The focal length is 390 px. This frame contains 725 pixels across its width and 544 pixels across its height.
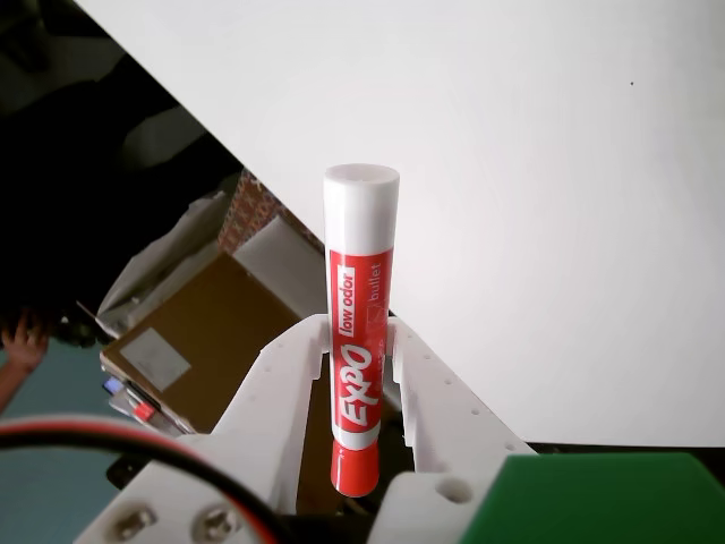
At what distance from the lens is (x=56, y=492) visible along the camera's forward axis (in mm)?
2435

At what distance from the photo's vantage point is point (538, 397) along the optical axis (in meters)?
0.420

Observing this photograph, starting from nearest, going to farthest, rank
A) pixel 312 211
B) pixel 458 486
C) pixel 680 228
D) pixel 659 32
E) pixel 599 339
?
pixel 458 486
pixel 659 32
pixel 680 228
pixel 599 339
pixel 312 211

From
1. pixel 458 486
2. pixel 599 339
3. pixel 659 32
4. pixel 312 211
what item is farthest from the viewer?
pixel 312 211

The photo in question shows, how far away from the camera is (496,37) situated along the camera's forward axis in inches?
8.55

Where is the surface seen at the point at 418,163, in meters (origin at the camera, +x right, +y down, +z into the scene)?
(0.044, -0.087, 0.301)

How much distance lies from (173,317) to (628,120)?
630mm

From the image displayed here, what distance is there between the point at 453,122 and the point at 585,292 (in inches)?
6.41

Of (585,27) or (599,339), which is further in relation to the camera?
(599,339)

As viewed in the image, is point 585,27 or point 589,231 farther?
point 589,231

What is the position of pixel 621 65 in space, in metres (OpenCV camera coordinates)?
(0.131, -0.106, 0.196)

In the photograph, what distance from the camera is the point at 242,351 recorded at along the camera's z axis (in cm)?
66.5

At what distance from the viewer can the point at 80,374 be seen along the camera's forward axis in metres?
2.625

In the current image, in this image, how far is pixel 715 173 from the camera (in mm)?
205

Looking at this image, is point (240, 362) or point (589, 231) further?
point (240, 362)

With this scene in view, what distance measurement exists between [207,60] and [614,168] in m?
0.329

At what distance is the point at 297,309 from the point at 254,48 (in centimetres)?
47.4

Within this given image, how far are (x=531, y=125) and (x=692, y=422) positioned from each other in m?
0.288

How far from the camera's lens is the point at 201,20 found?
1.051 feet

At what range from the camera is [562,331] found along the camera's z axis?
339 millimetres

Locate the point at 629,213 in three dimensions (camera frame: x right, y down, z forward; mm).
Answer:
(166, -39, 243)

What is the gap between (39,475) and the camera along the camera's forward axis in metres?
2.430

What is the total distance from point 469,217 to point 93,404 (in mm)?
3109
